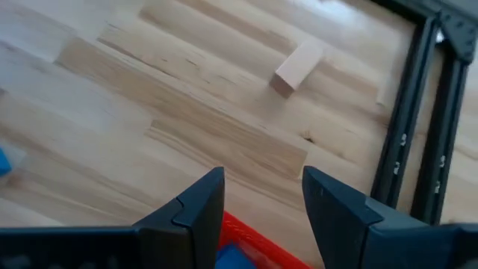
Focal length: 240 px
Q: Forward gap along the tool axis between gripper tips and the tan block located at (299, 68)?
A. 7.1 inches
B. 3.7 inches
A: A. 7.1 inches
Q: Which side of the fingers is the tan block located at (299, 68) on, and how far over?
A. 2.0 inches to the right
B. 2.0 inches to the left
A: A. 2.0 inches to the right
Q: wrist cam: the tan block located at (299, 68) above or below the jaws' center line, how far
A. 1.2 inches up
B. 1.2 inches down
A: A. 1.2 inches up
